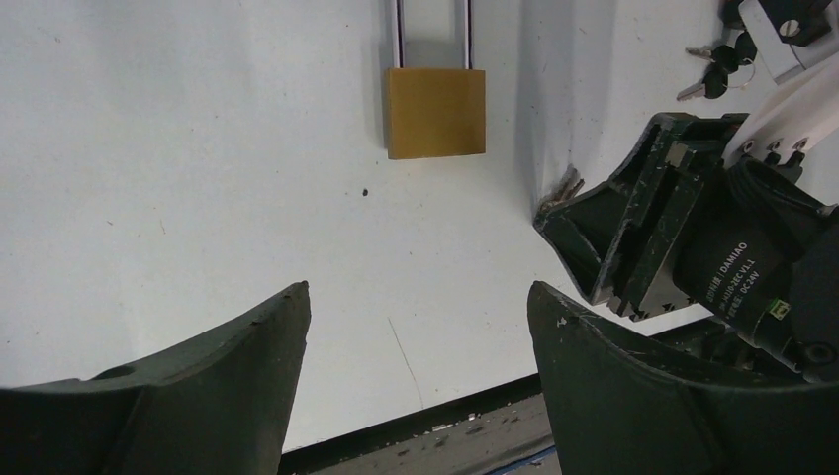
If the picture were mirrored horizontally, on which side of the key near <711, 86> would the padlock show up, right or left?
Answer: right
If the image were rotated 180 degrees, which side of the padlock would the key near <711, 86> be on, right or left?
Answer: left
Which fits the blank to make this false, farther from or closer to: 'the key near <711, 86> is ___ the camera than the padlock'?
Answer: closer to
